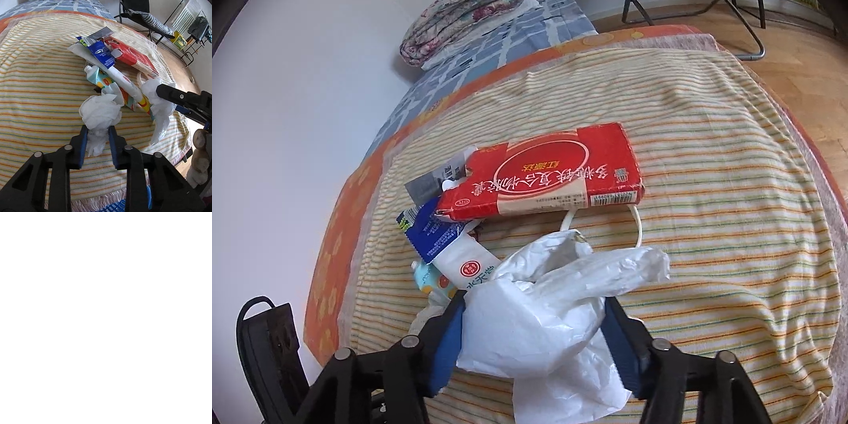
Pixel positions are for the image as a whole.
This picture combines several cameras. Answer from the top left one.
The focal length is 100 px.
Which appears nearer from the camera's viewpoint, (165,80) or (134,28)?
(165,80)

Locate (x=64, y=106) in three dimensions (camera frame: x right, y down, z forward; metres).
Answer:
(-0.056, 0.001, 0.128)

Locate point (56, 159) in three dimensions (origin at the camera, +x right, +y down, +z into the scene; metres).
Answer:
(-0.035, 0.040, 0.060)

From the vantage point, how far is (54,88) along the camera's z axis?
130 mm

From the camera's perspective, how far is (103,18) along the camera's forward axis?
35.4cm

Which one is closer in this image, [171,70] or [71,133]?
[71,133]

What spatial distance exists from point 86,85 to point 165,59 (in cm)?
166.9

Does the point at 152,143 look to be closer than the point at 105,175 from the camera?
No

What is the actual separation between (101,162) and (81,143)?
2.40 inches

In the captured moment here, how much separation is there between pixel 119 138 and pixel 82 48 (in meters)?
0.127

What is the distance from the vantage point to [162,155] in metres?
0.064

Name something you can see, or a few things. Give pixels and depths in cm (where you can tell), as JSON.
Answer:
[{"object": "blue plastic basket", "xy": [113, 206]}, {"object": "striped blanket", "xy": [23, 101], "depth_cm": 10.4}, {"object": "long white tube", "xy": [121, 80], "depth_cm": 13.8}, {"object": "blue wrapper", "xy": [102, 53], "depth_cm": 13.4}, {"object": "crumpled white tissue", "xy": [100, 112], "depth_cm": 10.9}]

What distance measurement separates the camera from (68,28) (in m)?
0.192

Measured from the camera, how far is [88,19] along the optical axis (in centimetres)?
25.0

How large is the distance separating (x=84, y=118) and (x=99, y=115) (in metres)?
0.018

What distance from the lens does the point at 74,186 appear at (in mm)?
95

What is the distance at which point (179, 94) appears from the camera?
9.7cm

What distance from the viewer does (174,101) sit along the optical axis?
4.06 inches
